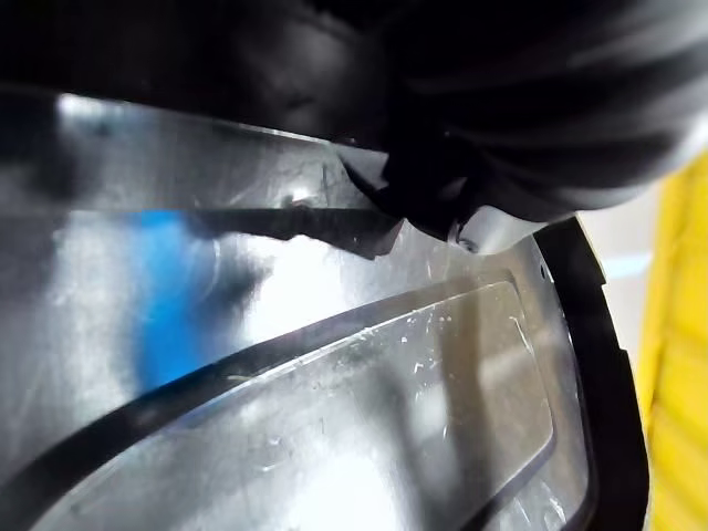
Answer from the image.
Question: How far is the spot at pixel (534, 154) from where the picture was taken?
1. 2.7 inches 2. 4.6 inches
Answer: 1

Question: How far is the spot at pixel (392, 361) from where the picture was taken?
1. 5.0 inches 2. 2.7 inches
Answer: 1

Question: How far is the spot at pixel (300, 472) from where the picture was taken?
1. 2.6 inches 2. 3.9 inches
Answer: 2

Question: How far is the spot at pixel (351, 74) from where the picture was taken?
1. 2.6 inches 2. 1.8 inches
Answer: 1

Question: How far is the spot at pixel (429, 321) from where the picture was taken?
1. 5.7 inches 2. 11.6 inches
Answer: 1

